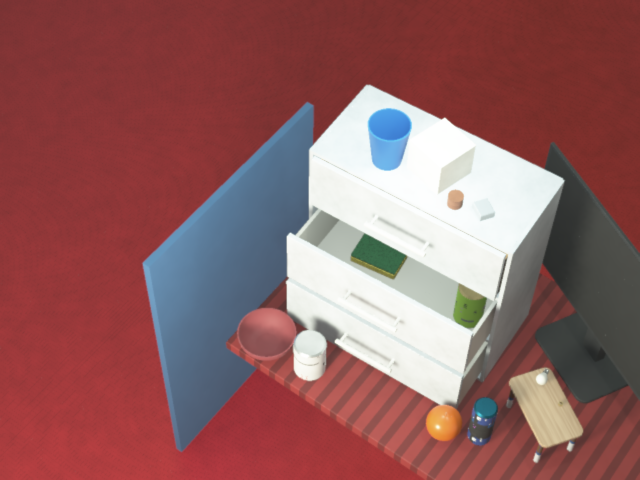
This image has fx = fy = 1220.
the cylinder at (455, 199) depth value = 8.1 feet
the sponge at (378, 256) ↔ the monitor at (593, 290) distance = 1.6 feet
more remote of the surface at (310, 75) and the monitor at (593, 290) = the surface at (310, 75)
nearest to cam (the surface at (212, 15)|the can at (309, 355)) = the can at (309, 355)
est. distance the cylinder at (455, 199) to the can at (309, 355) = 1.7 feet
